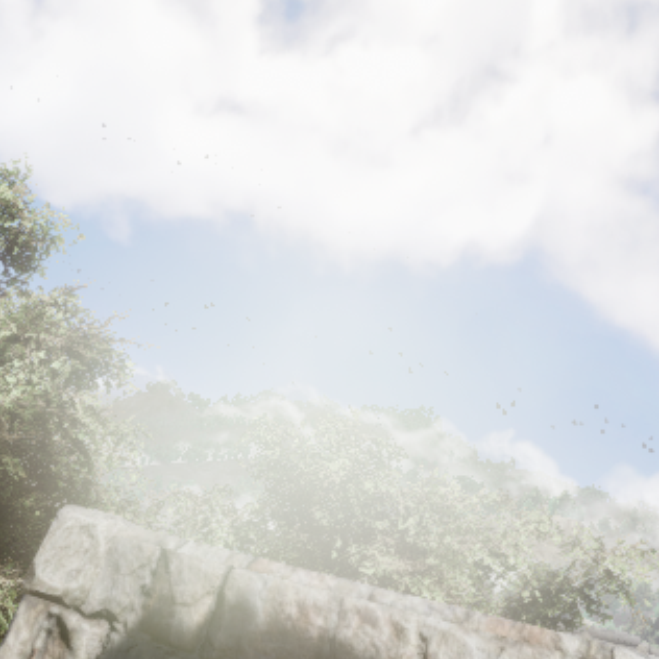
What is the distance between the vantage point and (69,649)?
337cm

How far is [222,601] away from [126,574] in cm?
58

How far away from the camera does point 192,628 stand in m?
3.19

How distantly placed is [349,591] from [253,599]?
45 centimetres

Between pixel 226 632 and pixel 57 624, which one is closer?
pixel 226 632

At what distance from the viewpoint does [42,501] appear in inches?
320

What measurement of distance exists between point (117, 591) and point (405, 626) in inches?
58.2

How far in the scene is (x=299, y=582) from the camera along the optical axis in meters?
3.11

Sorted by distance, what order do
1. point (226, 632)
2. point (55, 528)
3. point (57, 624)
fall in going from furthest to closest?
1. point (55, 528)
2. point (57, 624)
3. point (226, 632)

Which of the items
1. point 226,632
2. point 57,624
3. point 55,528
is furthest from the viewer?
point 55,528

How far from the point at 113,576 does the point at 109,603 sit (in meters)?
0.12

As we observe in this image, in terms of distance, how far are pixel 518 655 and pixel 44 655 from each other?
225 centimetres

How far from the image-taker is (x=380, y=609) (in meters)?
2.91

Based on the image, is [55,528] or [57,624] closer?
[57,624]

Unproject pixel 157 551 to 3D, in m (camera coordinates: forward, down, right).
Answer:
(3.46, 1.10, -0.86)

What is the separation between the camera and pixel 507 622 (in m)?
2.76

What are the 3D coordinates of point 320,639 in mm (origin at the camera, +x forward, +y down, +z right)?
(2948, 1293, -37)

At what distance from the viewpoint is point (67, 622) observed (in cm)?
345

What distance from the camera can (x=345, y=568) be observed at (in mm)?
12352

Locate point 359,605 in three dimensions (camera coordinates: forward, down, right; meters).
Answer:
(2.95, 1.16, 0.13)

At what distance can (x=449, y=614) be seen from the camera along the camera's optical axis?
111 inches

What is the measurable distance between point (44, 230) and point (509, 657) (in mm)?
6826
